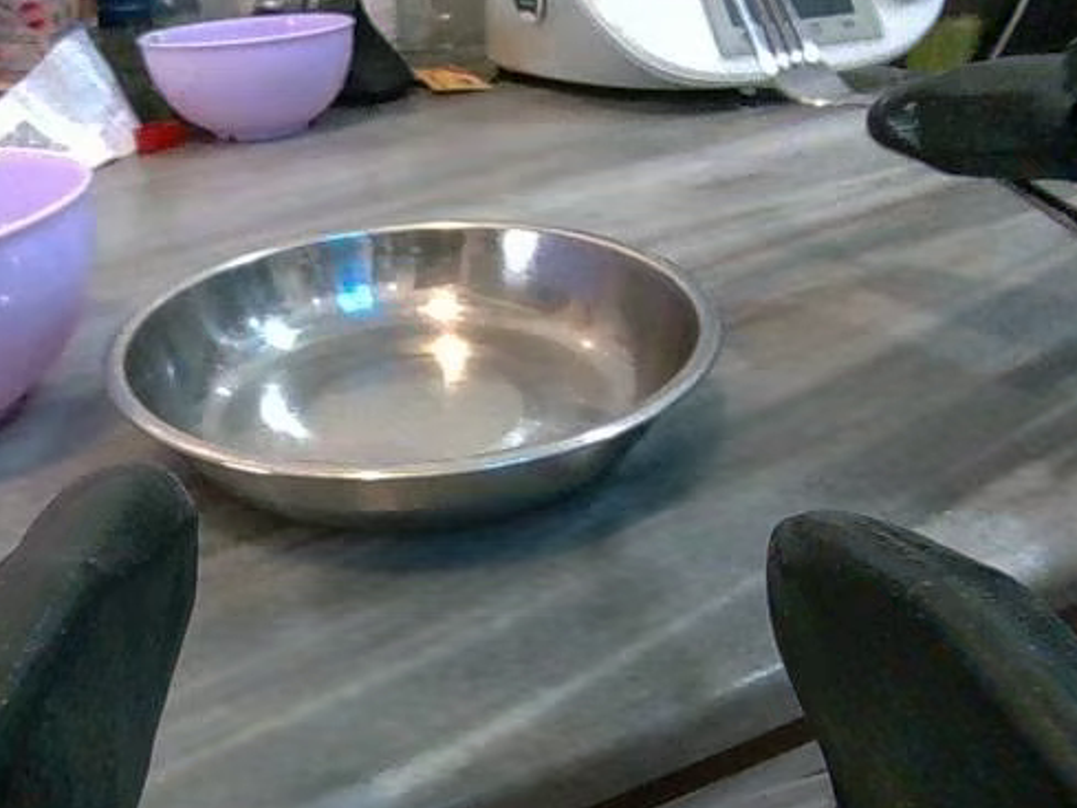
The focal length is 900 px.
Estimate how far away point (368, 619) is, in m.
0.189
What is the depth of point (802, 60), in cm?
56.6
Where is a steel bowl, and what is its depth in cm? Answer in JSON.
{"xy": [410, 362], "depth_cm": 27.9}
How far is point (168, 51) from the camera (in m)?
0.549
